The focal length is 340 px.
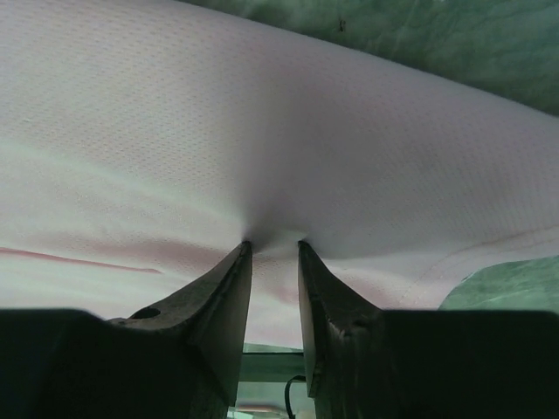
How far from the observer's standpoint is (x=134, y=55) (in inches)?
3.39

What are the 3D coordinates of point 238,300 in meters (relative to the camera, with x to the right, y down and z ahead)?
(-0.016, 0.030, 0.112)

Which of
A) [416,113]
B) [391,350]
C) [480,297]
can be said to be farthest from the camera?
[480,297]

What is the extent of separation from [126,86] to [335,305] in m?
0.080

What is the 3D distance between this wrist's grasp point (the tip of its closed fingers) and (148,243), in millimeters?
60

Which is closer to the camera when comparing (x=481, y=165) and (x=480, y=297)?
(x=481, y=165)

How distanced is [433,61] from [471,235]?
86 millimetres

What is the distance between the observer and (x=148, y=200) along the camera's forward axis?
128 millimetres

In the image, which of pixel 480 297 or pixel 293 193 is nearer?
pixel 293 193

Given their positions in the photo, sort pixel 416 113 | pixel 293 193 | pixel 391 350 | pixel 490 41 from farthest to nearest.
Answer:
pixel 293 193 → pixel 416 113 → pixel 490 41 → pixel 391 350

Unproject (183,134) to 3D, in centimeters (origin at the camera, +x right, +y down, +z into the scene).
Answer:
(-3.1, -2.2, 10.4)

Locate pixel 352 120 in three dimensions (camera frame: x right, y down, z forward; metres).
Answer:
(0.019, -0.025, 0.099)

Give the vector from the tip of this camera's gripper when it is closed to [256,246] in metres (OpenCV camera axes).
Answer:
(-0.008, -0.002, -0.001)

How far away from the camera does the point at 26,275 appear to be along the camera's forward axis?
18.4 cm

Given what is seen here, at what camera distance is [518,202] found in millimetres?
119

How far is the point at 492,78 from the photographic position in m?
0.081

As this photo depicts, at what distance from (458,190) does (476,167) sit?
0.040 feet

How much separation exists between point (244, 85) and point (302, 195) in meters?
0.046

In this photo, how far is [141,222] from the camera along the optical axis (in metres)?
0.143

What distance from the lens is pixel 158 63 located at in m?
0.088

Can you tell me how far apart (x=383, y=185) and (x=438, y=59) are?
0.161ft

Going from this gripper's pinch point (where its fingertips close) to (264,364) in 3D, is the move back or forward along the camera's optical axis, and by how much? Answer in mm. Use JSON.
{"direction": "forward", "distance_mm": 188}

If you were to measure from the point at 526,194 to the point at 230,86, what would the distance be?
10.2 centimetres

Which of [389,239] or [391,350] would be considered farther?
[389,239]

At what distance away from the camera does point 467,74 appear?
0.081 m

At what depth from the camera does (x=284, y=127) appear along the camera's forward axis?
0.336ft

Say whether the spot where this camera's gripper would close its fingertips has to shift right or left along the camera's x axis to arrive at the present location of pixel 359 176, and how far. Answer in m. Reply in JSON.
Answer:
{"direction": "right", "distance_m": 0.030}
